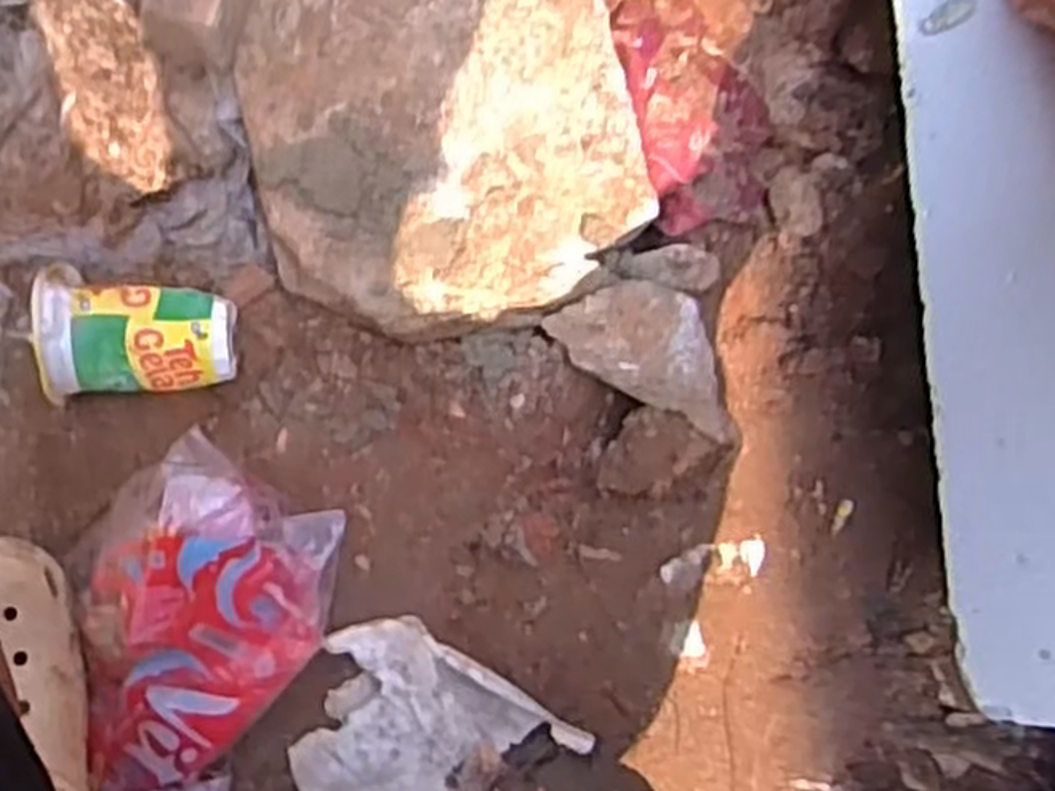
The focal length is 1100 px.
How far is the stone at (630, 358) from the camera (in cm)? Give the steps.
Edge pixels: (542, 323), (732, 427)
Physical size ≈ 11.4 cm
Apparent size = √((732 - 542)² + (427 - 323)²) = 217 px
Distance from the camera = focal length × physical size / apparent size = 1100 × 11.4 / 217 = 57.8 cm
